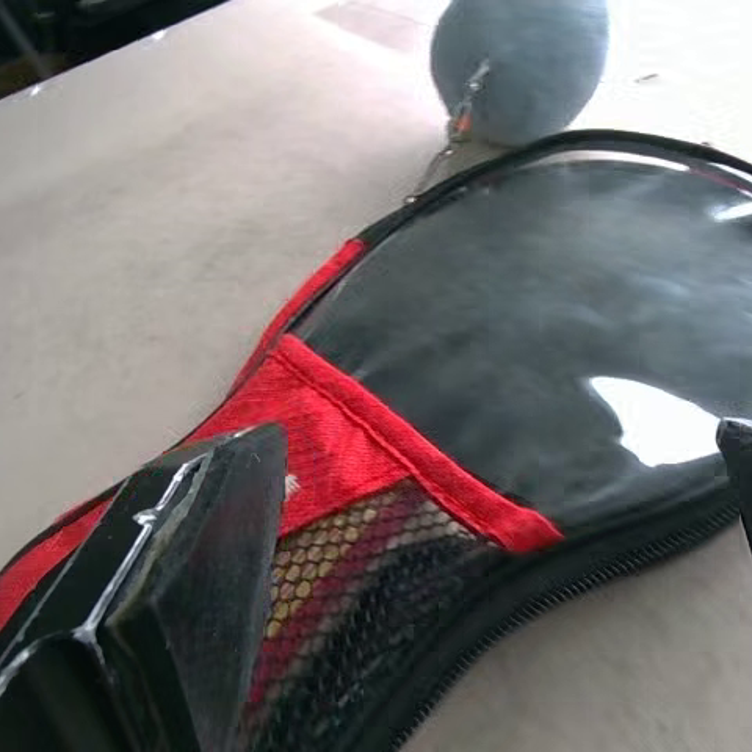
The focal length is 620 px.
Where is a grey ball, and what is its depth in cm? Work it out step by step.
Position in the image: (535, 27)
Edge pixels: (433, 72), (602, 72)
Size in pixels = 602 - 433 = 169 px
True size ≈ 7.1 cm
Depth = focal length * true size / size in pixels = 620 * 7.1 / 169 = 26.0 cm
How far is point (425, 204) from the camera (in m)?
0.24
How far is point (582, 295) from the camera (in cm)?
18.5
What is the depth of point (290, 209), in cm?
28.2
